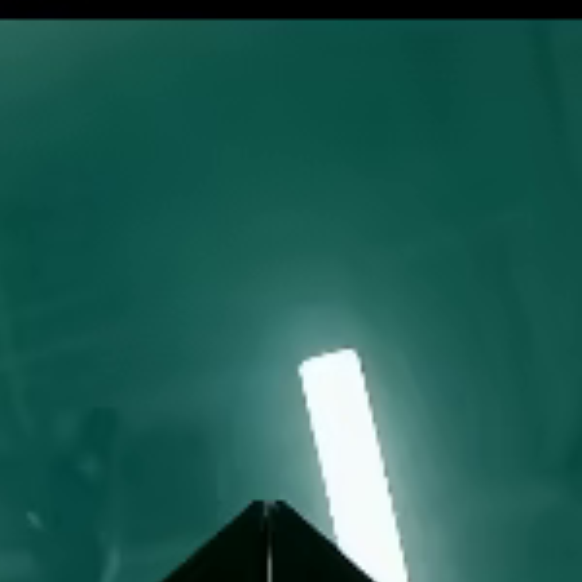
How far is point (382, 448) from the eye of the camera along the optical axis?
33.4 centimetres

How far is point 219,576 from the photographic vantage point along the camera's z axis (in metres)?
0.13

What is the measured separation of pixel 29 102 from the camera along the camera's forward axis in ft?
1.28

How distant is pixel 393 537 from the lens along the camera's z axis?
1.076 ft

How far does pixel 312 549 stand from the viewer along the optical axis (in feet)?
0.45

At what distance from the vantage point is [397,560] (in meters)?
0.33

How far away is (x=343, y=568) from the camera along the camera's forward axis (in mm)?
130
